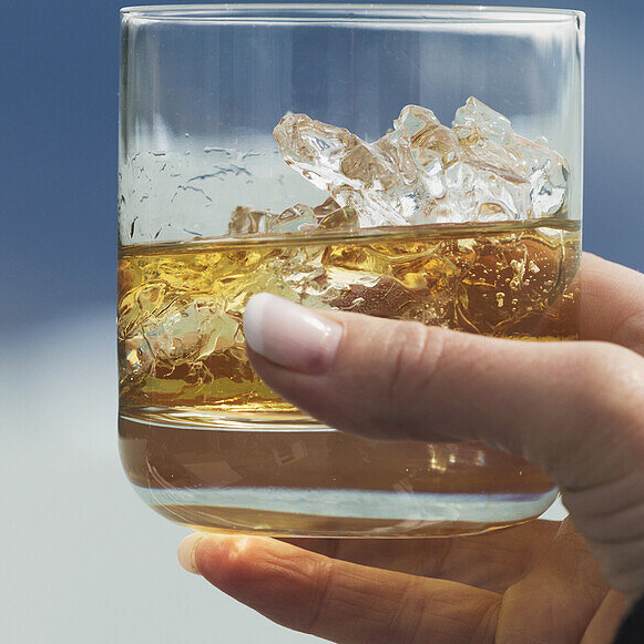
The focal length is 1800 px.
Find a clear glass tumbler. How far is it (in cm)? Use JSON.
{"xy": [337, 227], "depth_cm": 31.2}
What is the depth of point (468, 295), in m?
0.318
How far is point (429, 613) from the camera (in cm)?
40.3
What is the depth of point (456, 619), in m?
0.400
